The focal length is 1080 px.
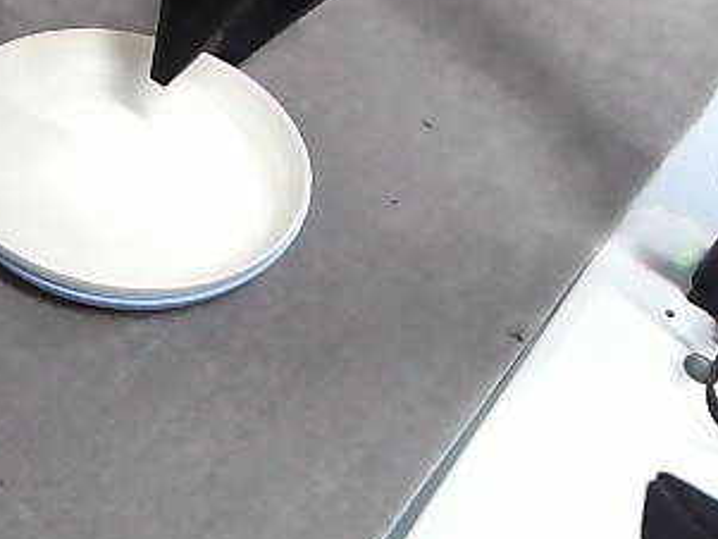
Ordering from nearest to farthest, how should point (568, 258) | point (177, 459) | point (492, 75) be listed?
point (177, 459), point (568, 258), point (492, 75)

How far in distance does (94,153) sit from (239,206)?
0.087 metres

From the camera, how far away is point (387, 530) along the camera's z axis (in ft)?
1.668

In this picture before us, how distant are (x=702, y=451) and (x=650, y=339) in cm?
6.8

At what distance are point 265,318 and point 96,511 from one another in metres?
0.139

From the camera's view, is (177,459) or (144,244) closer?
(177,459)

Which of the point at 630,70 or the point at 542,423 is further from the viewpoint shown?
the point at 630,70

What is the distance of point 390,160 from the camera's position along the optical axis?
0.660m

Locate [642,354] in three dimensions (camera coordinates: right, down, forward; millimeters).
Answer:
(152, 46, 608)

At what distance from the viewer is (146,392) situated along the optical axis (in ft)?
1.706

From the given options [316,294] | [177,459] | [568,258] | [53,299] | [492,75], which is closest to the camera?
[177,459]

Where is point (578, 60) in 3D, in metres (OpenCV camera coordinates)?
(0.150, -0.144, 0.763)

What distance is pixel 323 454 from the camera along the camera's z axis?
1.718ft

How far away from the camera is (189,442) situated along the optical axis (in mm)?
510

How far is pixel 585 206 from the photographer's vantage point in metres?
0.675

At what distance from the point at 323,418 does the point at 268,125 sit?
0.595 ft

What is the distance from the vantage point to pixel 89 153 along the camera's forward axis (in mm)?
591

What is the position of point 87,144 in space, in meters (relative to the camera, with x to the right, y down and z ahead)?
(-0.152, -0.070, 0.595)

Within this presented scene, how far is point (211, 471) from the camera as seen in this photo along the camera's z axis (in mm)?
503

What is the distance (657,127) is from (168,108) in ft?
1.072

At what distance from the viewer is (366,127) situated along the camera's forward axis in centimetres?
67.4

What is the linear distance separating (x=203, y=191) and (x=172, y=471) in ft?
0.549

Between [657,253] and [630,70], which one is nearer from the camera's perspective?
[657,253]
